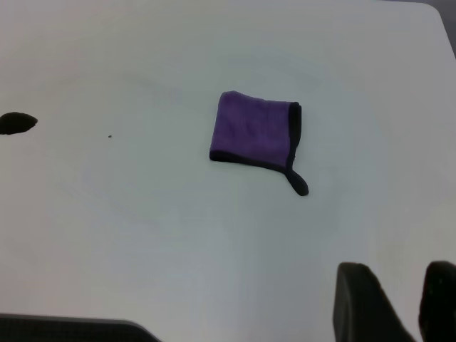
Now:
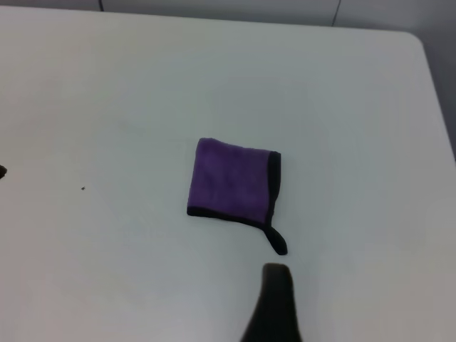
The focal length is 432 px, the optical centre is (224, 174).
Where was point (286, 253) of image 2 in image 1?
[307, 193]
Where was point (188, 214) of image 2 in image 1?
[210, 158]
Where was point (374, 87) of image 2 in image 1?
[393, 52]
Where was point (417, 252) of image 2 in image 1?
[440, 195]
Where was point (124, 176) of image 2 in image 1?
[149, 126]
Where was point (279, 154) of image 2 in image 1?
[300, 106]
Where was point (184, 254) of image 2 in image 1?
[207, 194]
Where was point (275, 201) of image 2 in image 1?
[296, 148]
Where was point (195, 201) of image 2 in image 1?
[218, 146]
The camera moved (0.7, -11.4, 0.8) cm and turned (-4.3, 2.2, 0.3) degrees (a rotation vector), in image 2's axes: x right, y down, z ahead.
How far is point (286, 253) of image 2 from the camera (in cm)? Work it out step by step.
Same point in image 1: (307, 193)
Lens distortion: small
Corrected for the turn = (307, 193) rotated by (4.3, -2.2, -0.3) degrees = (290, 160)
Shift in y = 160 - 253 = -93 px
Pixels from centre = 160 - 174 = -14 px
Depth = (focal length * move down - pixels from centre * move ahead) / shift = (432 * (-11.4) - (-14) * 0.8) / (-93) = (-4924.8 - (-11.2)) / (-93) = -4913.6 / (-93) = 52.8 cm
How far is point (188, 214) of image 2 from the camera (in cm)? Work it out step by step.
Same point in image 1: (210, 158)
Lens distortion: small
Corrected for the turn = (210, 158) rotated by (4.3, -2.2, -0.3) degrees = (193, 125)
Shift in y = 125 - 214 = -89 px
Pixels from centre = 125 - 174 = -49 px
Depth = (focal length * move down - pixels from centre * move ahead) / shift = (432 * (-11.4) - (-49) * 0.8) / (-89) = (-4924.8 - (-39.2)) / (-89) = -4885.6 / (-89) = 54.9 cm
